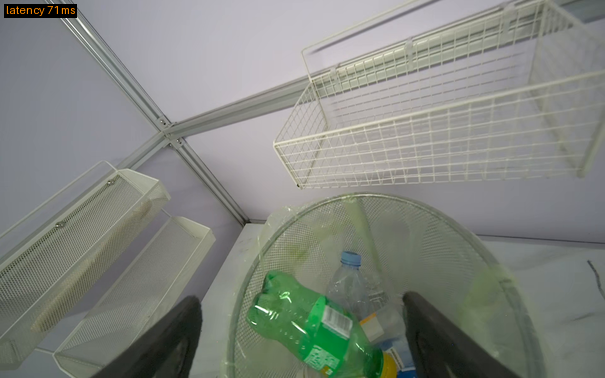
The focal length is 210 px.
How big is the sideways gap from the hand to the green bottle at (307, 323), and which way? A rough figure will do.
1 cm to the right
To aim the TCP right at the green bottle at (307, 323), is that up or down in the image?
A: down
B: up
A
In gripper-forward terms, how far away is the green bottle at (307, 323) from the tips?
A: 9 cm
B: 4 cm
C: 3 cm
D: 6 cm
A
